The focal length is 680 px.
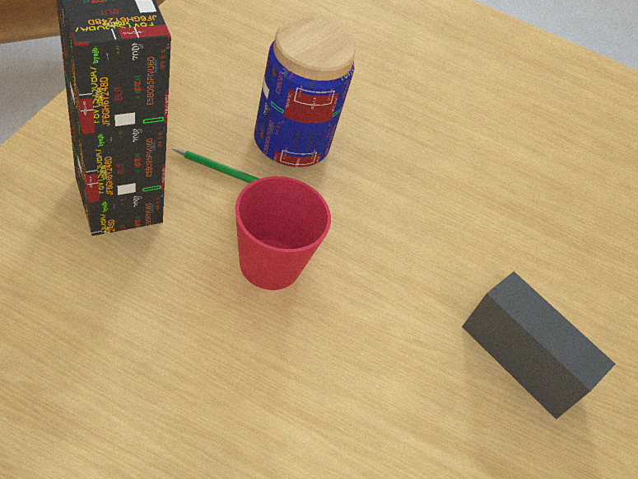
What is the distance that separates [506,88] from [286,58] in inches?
14.75

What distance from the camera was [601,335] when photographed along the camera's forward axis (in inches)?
26.09

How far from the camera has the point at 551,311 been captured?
592 mm

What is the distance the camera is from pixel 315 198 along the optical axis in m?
0.596

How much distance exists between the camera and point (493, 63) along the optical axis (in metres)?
0.900

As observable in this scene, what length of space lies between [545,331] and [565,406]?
0.067m

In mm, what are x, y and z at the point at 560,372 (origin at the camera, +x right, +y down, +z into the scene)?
(200, 110, 567)

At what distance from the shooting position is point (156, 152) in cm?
55.7

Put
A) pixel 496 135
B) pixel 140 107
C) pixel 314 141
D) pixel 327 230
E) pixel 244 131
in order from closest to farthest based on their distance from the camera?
1. pixel 140 107
2. pixel 327 230
3. pixel 314 141
4. pixel 244 131
5. pixel 496 135

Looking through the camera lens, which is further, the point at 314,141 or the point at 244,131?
the point at 244,131

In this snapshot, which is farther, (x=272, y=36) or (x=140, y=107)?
(x=272, y=36)

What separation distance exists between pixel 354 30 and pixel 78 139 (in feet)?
1.482

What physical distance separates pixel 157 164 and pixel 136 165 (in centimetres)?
1.8

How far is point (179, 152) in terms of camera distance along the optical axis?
2.247ft

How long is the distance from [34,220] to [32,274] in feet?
0.189

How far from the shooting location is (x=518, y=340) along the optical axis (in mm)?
587

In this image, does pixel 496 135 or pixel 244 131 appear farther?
pixel 496 135

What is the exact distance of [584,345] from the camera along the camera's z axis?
0.577 m

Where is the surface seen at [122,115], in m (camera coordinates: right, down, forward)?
(-0.147, -0.093, 0.511)

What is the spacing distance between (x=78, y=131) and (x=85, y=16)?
0.102 metres

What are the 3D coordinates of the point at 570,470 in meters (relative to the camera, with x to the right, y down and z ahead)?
(0.210, 0.192, 0.570)

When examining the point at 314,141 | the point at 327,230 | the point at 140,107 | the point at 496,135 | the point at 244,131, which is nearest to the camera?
the point at 140,107

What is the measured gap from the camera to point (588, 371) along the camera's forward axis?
562 mm
